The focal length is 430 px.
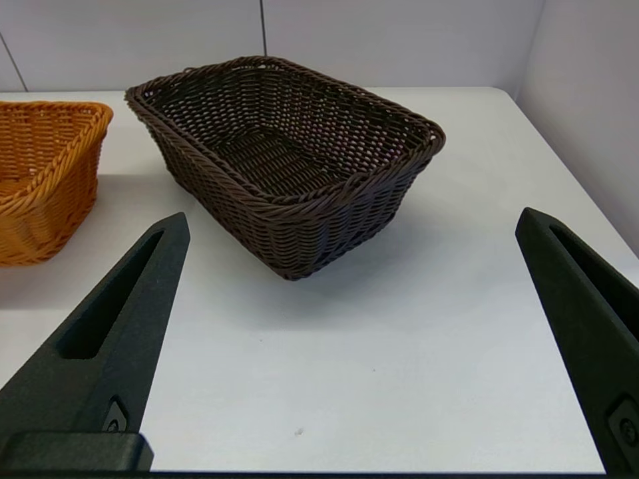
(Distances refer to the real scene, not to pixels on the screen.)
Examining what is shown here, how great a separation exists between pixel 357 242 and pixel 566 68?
1.286ft

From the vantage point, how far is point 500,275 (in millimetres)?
387

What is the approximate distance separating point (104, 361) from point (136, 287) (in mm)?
21

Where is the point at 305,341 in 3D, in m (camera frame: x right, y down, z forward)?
(-0.011, 0.080, 0.334)

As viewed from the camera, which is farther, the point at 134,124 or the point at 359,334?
the point at 134,124

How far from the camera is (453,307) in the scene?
359 millimetres

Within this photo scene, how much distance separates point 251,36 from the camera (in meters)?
0.656

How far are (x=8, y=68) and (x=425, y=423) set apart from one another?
825 mm

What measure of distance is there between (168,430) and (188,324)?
8.9cm

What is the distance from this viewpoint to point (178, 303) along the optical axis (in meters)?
0.366

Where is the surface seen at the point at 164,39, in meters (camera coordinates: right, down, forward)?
(-0.240, -0.310, 0.661)

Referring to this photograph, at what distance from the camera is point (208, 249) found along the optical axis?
42.1 cm

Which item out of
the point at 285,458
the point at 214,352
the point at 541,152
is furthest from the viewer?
the point at 541,152

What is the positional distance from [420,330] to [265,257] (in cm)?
14.5

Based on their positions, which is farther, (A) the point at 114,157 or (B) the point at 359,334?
(A) the point at 114,157

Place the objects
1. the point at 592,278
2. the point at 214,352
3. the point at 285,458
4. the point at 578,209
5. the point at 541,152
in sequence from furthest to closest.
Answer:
the point at 541,152 → the point at 578,209 → the point at 214,352 → the point at 285,458 → the point at 592,278

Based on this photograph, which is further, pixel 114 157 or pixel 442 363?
pixel 114 157

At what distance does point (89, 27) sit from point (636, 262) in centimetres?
77.5

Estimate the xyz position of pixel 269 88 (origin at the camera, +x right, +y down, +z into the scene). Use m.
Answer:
(-0.064, -0.191, 0.543)

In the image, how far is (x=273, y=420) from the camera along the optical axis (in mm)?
286

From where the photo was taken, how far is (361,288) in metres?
0.377

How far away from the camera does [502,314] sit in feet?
1.156

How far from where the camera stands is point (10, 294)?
37.7cm
